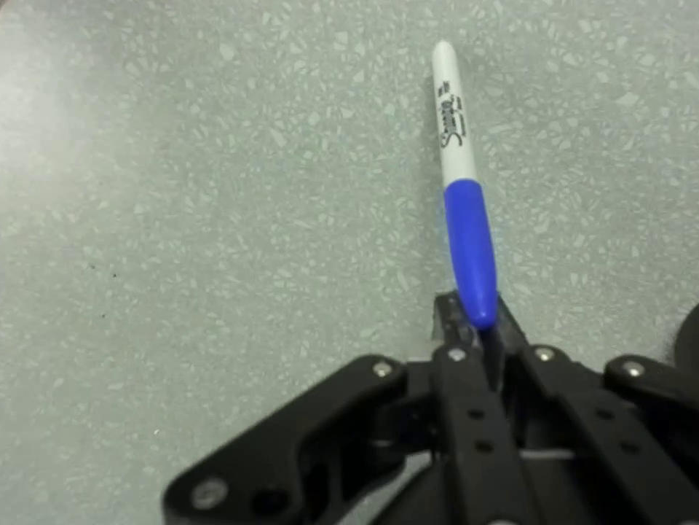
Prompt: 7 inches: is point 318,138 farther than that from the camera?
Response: Yes

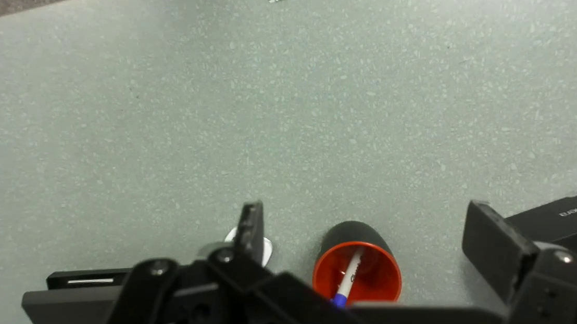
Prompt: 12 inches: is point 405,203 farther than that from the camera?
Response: Yes

